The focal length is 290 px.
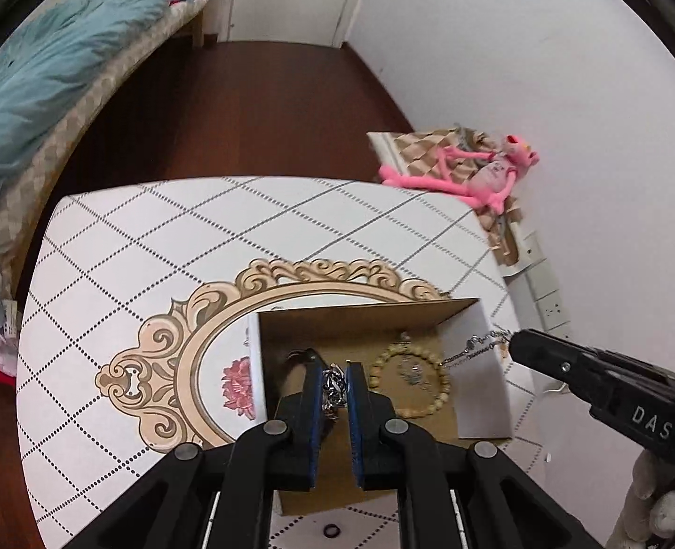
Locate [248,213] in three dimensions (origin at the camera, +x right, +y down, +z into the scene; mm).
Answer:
(-89, -62, 279)

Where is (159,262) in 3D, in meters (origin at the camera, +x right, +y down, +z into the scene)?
(-0.163, -0.014, 0.231)

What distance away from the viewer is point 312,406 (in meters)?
0.090

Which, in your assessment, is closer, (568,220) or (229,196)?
(229,196)

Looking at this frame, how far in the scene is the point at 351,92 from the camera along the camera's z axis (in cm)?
137.7

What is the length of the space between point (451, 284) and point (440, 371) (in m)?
0.104

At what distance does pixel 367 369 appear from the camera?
233 millimetres

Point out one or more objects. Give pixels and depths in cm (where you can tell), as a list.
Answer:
- white table (141, 258): 22.7 cm
- open cardboard box (367, 317): 20.7 cm
- silver chain (471, 348)
- beige beaded bracelet (442, 376)
- small black ring (331, 531)

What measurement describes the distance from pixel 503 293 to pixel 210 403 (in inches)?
13.68

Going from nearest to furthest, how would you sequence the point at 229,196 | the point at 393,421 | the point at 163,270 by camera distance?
the point at 393,421 < the point at 163,270 < the point at 229,196

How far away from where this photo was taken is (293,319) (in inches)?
7.23

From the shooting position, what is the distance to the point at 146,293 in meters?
0.214

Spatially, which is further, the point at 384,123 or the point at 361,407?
the point at 384,123

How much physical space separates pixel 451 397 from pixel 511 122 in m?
0.831

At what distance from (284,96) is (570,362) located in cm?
146.6

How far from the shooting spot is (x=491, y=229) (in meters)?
0.751

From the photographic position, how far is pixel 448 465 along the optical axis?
0.212ft

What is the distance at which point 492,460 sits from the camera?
0.191ft
